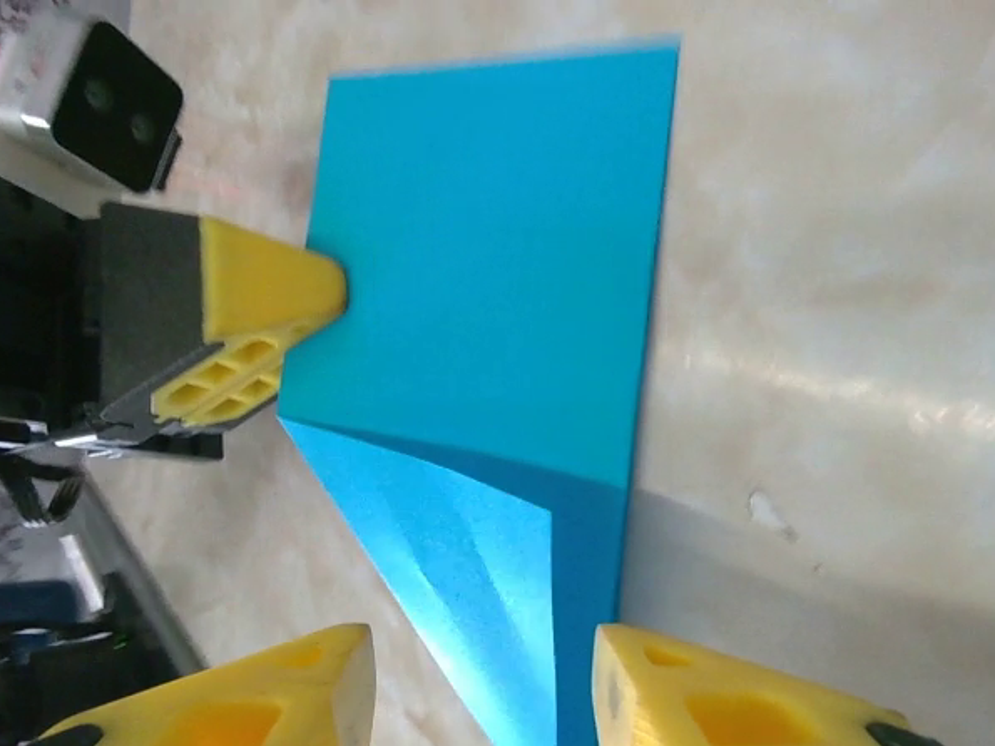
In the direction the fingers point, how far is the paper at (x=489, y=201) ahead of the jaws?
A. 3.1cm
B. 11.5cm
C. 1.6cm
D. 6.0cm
B
